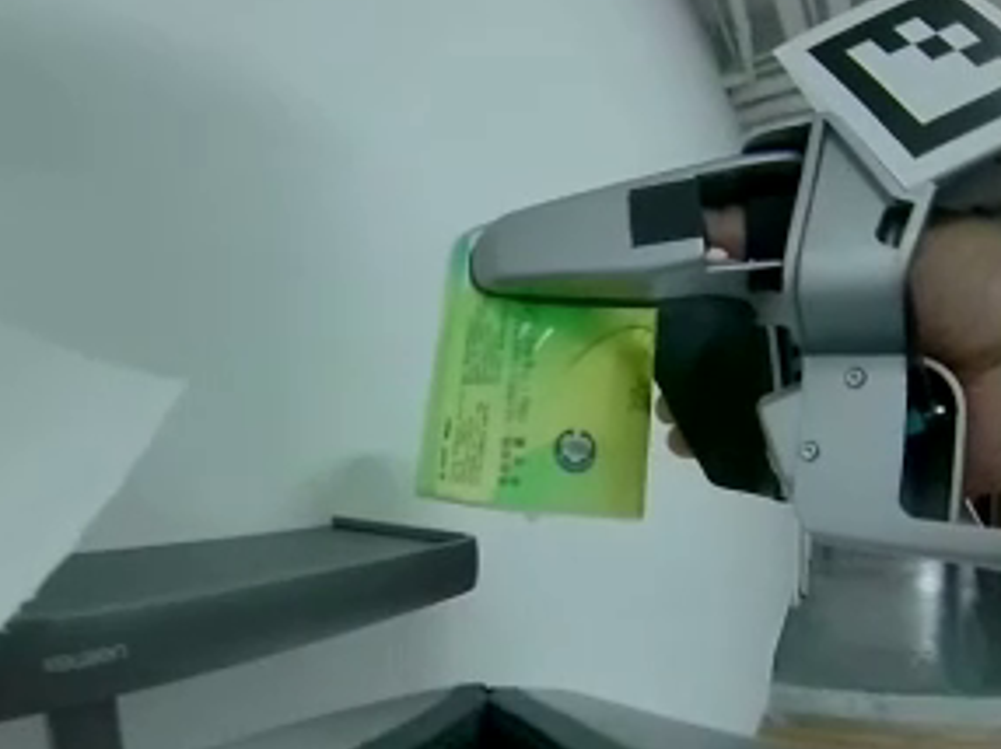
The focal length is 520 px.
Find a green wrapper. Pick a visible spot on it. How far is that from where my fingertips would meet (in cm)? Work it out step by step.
Where the fingertips would meet: pixel (527, 686), depth ≈ 11.0 cm
Green wrapper: pixel (537, 421), depth ≈ 17.2 cm
Ahead = object depth - fingertip depth = 17.2 - 11.0 = 6.2 cm
Right of the fingertips ≈ 0.7 cm
Down from the fingertips ≈ -6.1 cm
Total distance = √(ahead² + right² + down²) = √(6.2² + 0.7² + (-6.1)²) = 8.7 cm
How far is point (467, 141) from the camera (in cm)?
35.8
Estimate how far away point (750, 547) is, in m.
1.177
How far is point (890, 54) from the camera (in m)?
0.103
